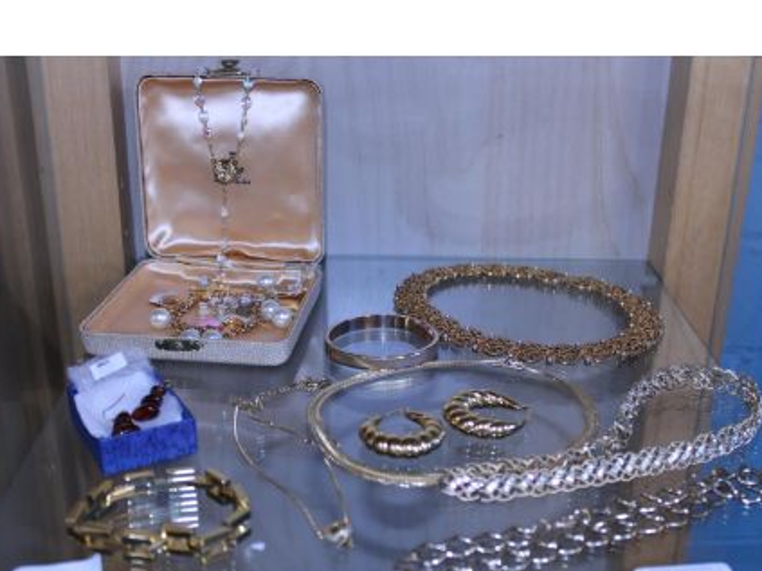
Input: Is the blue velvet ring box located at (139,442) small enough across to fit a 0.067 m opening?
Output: yes
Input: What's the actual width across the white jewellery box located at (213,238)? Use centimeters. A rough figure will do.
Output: About 10 cm, judging by the image.
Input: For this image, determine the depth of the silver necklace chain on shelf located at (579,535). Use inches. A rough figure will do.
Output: Close to 24 in.
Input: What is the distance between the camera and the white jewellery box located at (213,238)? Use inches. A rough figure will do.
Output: Roughly 32 in from the viewpoint.
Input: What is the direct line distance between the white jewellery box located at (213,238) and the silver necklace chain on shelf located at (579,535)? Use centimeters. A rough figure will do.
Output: Roughly 30 cm.
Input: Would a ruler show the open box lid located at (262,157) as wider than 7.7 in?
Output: no
